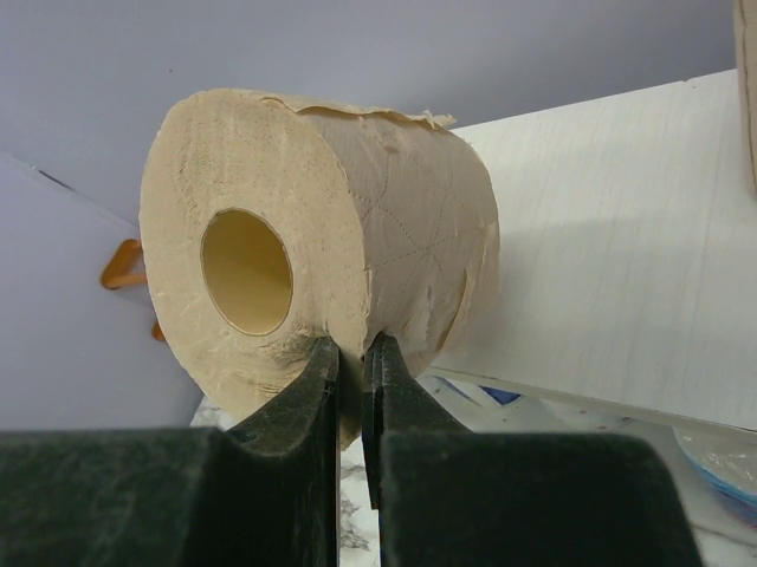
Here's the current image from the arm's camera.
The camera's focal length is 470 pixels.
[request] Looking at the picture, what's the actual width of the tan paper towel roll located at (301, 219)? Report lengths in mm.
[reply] Approximately 76 millimeters.
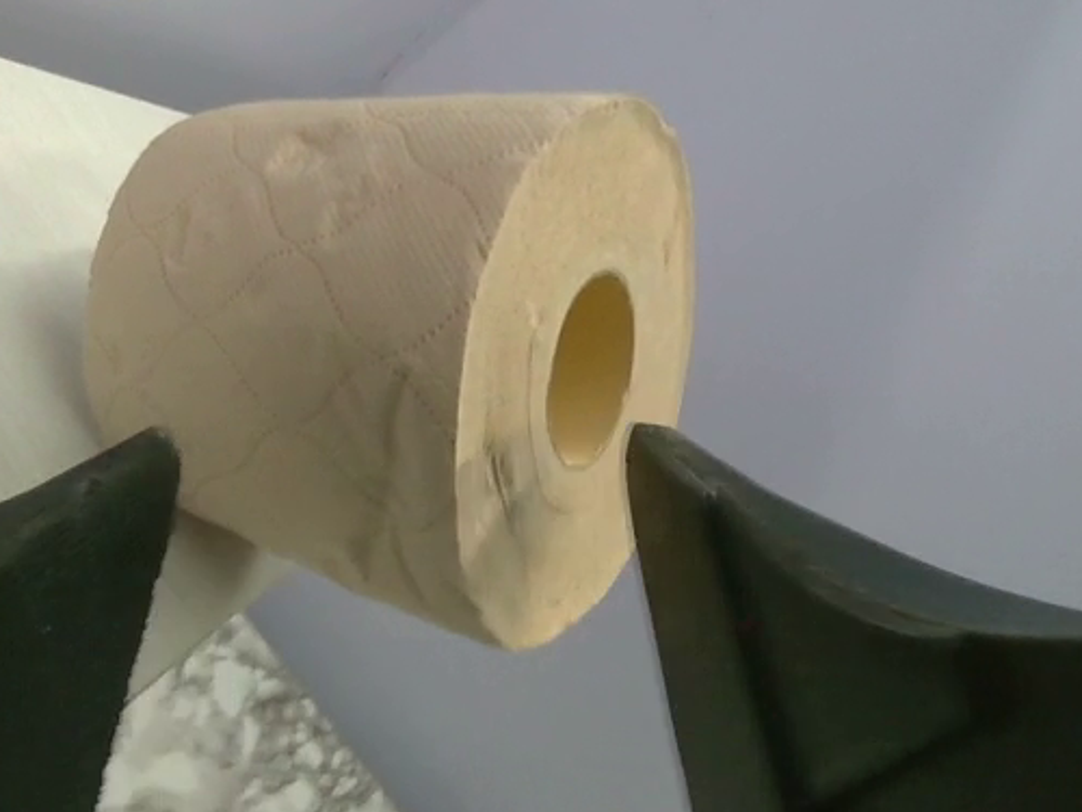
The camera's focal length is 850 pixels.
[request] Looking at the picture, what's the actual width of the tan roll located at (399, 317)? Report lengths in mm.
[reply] Approximately 93 millimeters.
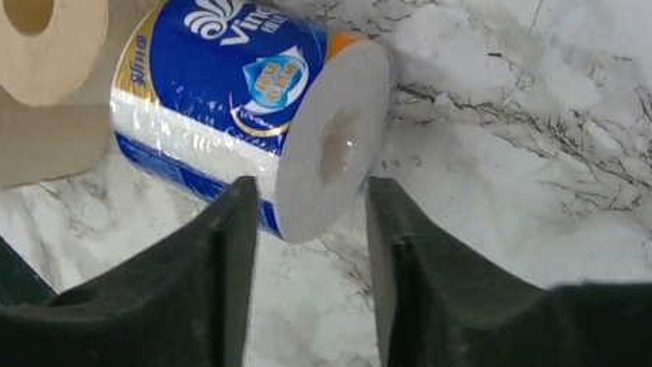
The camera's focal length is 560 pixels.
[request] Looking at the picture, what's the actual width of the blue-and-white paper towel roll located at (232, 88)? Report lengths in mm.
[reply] Approximately 91 millimeters.
